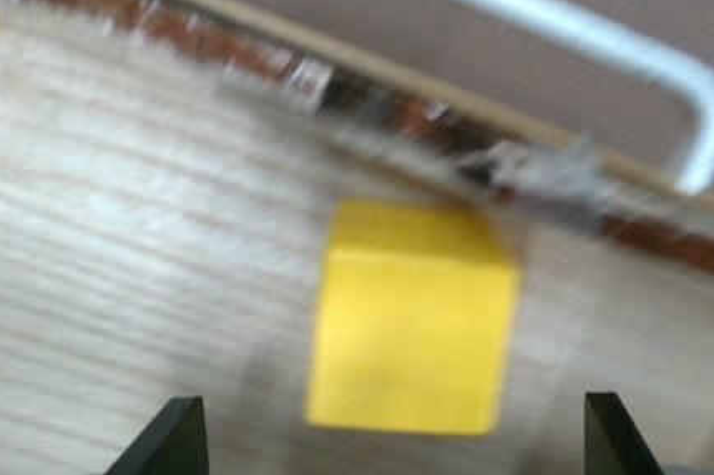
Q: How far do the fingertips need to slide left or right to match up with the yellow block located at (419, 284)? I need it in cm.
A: Right 0.6 cm
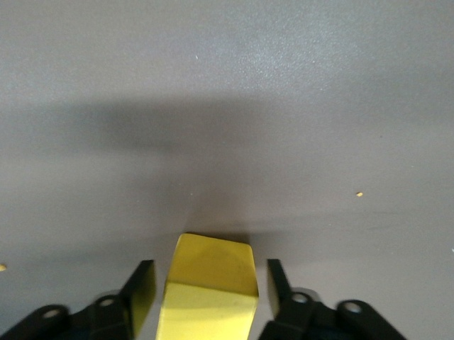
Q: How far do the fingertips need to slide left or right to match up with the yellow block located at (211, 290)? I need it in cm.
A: Right 0.2 cm
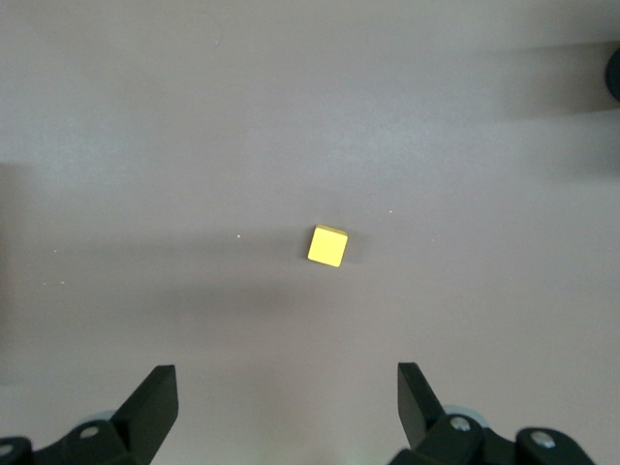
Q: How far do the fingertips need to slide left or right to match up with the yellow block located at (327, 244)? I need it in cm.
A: Right 3.7 cm
